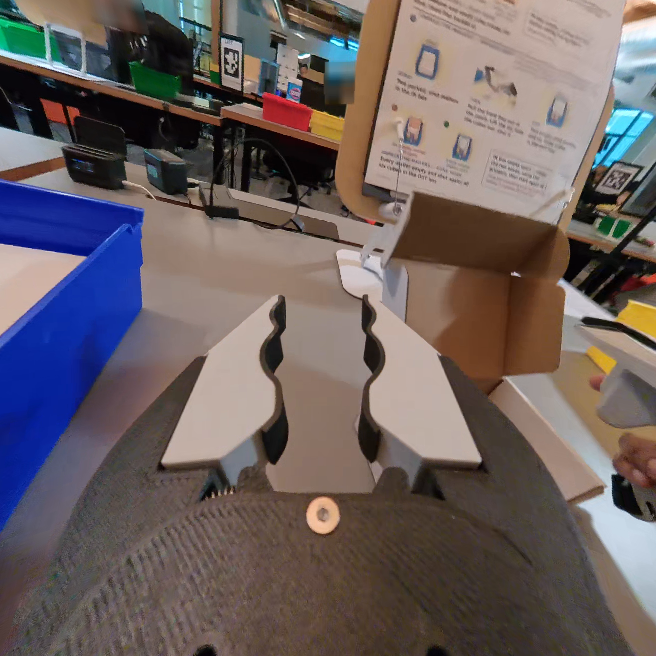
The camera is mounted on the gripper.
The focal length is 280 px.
[request] Say the depth of the spot at (611, 8). In millimetres, please.
[reply] 333 mm
[request] Not the pixel distance, the real one: how far is the spot at (472, 108) from the spot at (402, 39) in millimetres?
[reply] 105 mm
[request] Tell me how far into the scene the spot at (274, 317) sits, measured from the camera. In millimetres, please.
[reply] 116 mm
[request] Please compare the spot at (240, 165) and the spot at (402, 39) and say which is nearer to the camera.
[reply] The spot at (402, 39)
[request] Tell me the distance from the viewpoint to the spot at (489, 116). In millimetres, please.
[reply] 324 mm
[request] Tell me how far into the scene the spot at (472, 108) sits, measured from the camera. In millimetres, please.
[reply] 318 mm
